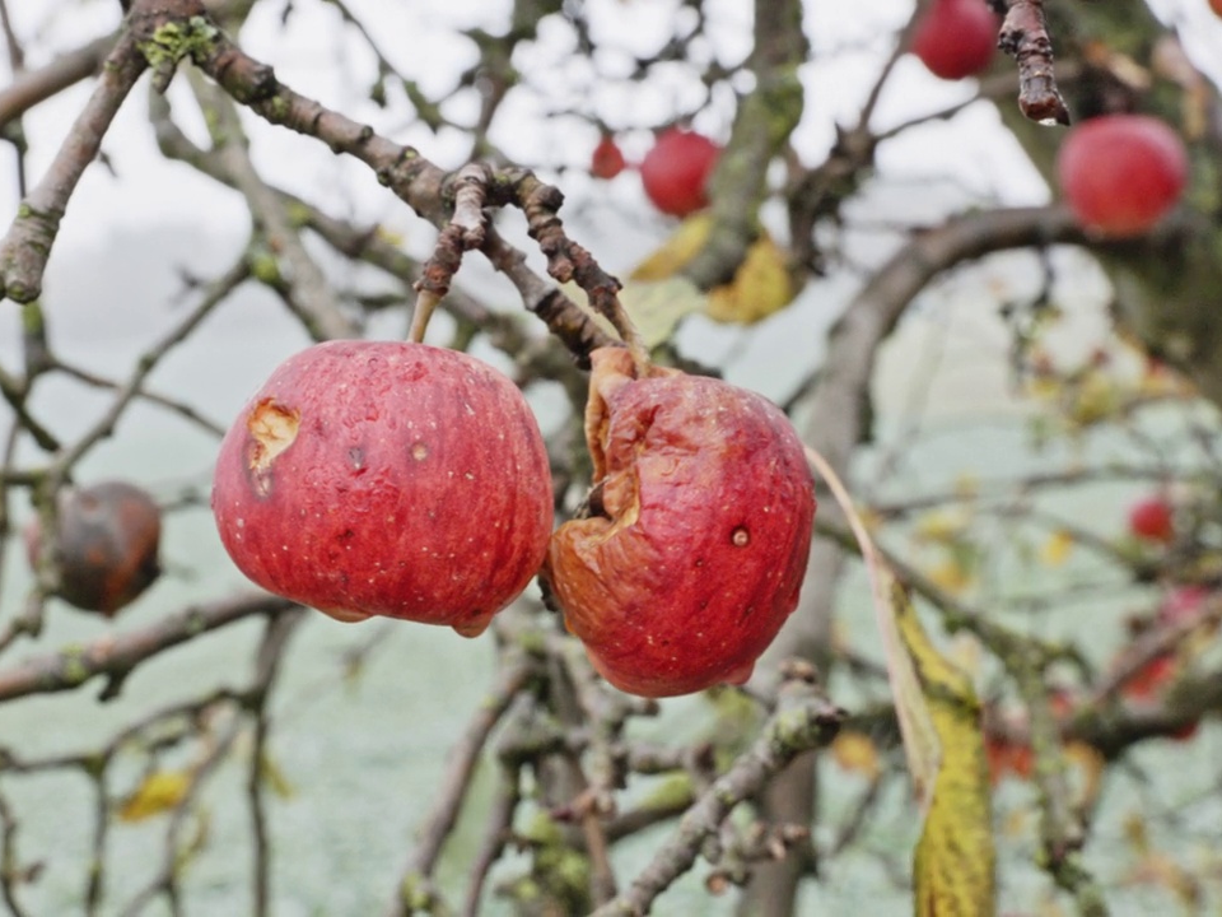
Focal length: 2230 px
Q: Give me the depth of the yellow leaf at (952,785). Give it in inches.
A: 20.4 in.
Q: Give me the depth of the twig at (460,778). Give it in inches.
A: 22.7 in.
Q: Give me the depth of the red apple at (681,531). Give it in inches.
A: 16.5 in.
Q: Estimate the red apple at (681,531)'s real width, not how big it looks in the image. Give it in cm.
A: 6.0 cm.
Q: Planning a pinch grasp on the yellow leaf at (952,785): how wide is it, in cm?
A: 1.4 cm.
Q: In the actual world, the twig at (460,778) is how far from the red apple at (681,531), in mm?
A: 177 mm.
